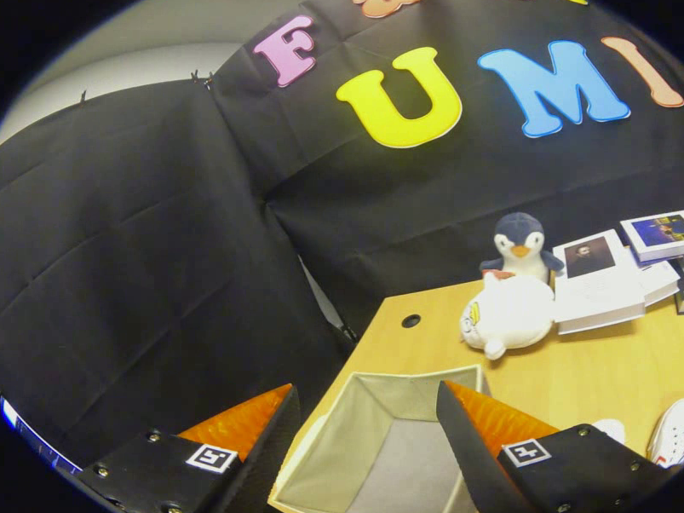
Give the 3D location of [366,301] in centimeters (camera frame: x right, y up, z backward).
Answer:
(9.7, -20.2, -109.0)

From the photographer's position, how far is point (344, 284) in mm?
1097

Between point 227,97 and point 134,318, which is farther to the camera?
point 227,97

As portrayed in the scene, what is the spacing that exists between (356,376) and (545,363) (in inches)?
12.95

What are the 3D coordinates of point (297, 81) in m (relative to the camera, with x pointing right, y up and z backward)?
(-0.165, 0.683, -0.761)

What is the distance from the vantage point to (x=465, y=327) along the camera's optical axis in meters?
0.49

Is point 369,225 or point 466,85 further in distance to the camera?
point 369,225

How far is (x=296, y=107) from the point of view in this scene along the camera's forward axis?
0.82 meters

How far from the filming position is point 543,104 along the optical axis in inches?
18.09

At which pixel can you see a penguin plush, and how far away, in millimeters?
[520,247], 458 millimeters

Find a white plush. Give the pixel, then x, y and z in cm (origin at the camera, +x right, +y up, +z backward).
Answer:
(508,315), at (28.2, -11.2, -40.6)

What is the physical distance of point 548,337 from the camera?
39.7cm

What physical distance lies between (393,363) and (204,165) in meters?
0.91

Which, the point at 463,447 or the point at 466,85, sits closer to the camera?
the point at 463,447

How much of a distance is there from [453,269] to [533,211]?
330 millimetres

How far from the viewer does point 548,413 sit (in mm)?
261

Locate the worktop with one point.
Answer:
[606,371]

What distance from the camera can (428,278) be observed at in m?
0.89

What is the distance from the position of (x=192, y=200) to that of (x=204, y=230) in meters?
0.12

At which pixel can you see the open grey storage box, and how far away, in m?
(382,456), 0.336 m

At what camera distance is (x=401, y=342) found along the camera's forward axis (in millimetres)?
642
